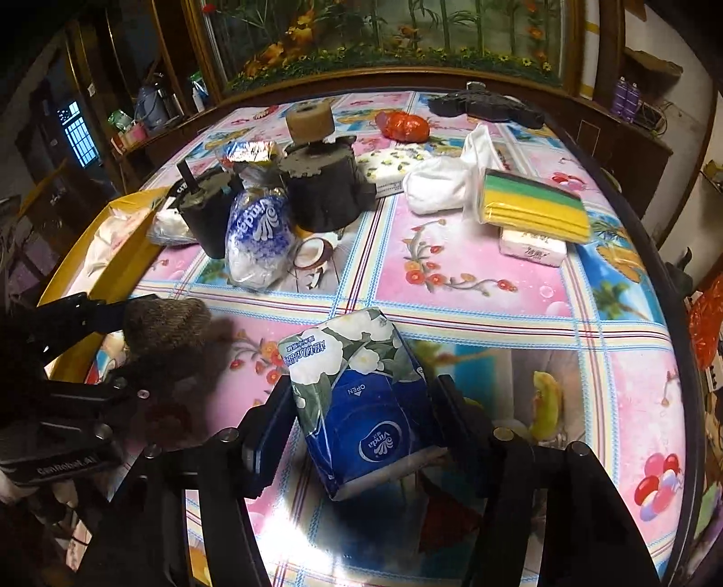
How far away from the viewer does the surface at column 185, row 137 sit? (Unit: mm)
The camera is 1083 millimeters from the surface at column 185, row 137.
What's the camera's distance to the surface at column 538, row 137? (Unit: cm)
Roughly 29.7 centimeters from the viewpoint.
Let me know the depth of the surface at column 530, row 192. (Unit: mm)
Its depth is about 158 millimeters.
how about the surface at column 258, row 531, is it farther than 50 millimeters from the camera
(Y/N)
Y
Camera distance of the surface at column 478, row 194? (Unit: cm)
It's about 17.0 centimeters away.
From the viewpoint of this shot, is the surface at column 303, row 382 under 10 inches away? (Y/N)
Y
